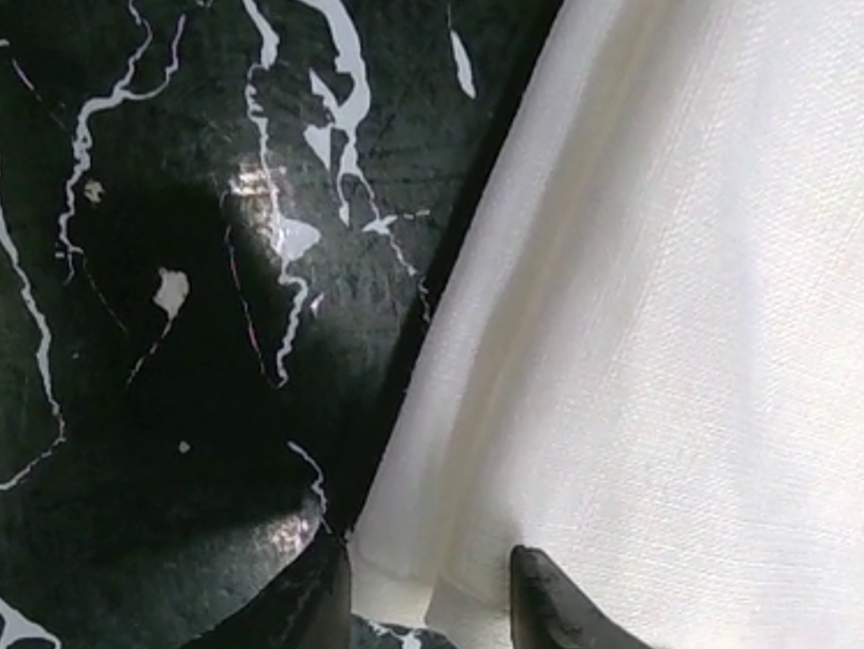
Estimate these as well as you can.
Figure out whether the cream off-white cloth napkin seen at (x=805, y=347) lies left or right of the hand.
right
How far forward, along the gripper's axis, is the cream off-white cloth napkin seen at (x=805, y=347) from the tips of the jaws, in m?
0.055 meters
